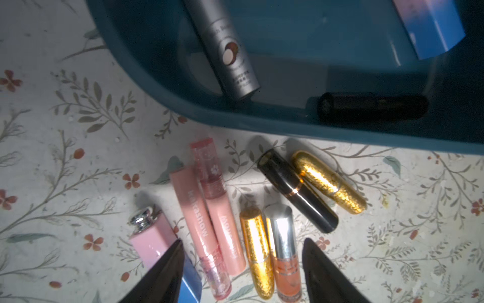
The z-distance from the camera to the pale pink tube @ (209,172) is 4.7 inches.
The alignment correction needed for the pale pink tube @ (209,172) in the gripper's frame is 0.9 inches to the left and 0.9 inches up.
